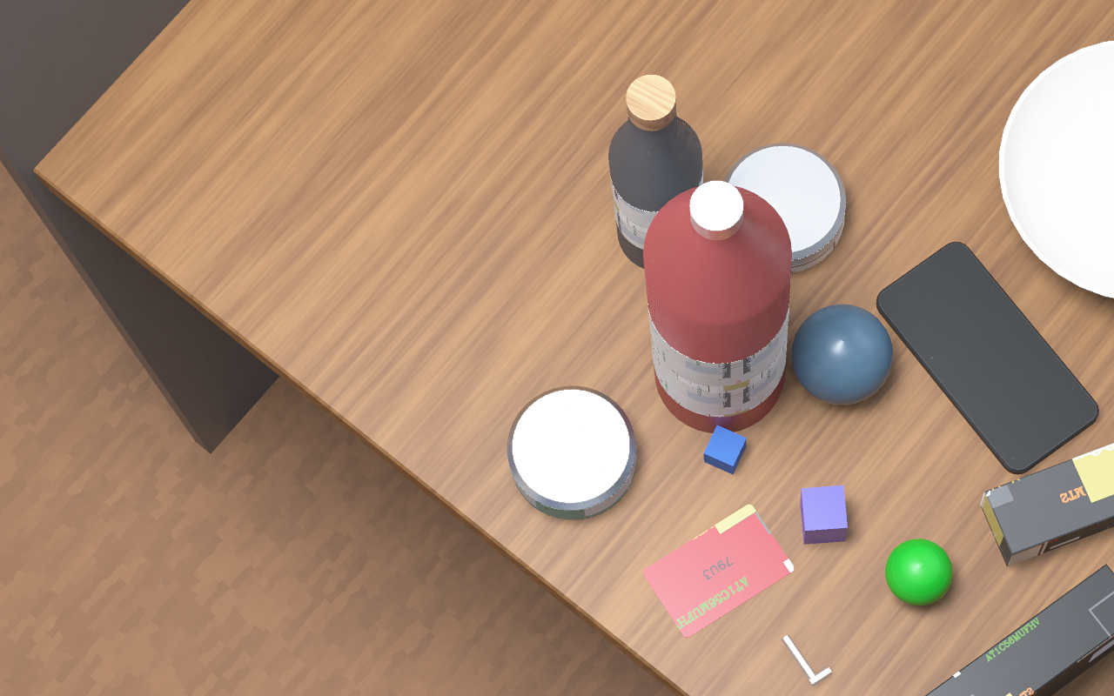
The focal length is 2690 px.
### does the camera sit more than 4.3 meters from the block @ x=823, y=514
Nope.

### Now find how far the block @ x=823, y=514 is from the ball @ x=918, y=572. [meters]
approx 0.07 meters

### Work out how far the ball @ x=918, y=572 is from the camera's viewpoint. [meters]
1.72 meters, roughly.

### Depth reading at point x=708, y=421 in meters?
Depth: 1.77 meters.

### Please tell me the depth of the bottle @ x=650, y=161 as seen from the camera. [meters]
Maybe 1.68 meters.

